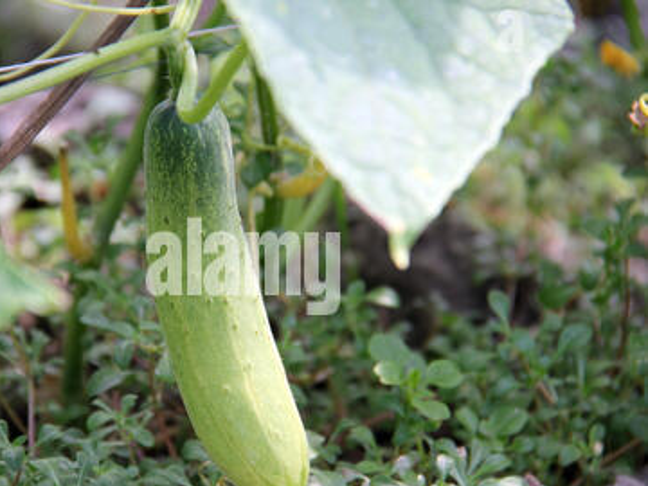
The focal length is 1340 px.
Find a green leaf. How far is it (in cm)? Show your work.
Position in the image: (391, 350)
Edges: (369, 341), (420, 362)
Apparent size = √((420 − 369)² + (362 − 341)²) = 55 px
Actual size ≈ 2.6 cm
Depth = focal length × actual size / apparent size = 1340 × 2.6 / 55 = 63.3 cm
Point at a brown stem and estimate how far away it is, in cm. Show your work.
Position in the image: (625, 312)
Edges: (621, 359), (627, 258)
Apparent size = √((627 − 621)² + (359 − 258)²) = 101 px
Actual size ≈ 5.4 cm
Depth = focal length × actual size / apparent size = 1340 × 5.4 / 101 = 71.6 cm
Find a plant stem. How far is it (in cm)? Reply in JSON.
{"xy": [45, 78], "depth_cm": 49.2}
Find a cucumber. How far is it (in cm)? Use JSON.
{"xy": [224, 321], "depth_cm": 53.7}
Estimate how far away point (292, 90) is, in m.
0.41
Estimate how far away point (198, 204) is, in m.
0.54
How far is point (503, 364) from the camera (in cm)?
71.2
